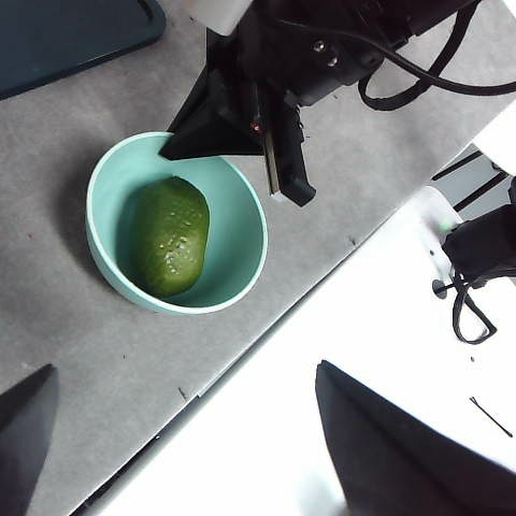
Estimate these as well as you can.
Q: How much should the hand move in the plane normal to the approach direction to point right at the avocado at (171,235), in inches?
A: left 0.5 in; down 0.8 in
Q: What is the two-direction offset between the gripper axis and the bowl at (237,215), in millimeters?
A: right 33 mm; down 20 mm
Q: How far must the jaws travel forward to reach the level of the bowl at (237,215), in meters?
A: 0.225 m
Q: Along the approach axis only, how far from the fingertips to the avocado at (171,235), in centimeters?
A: 18.2 cm
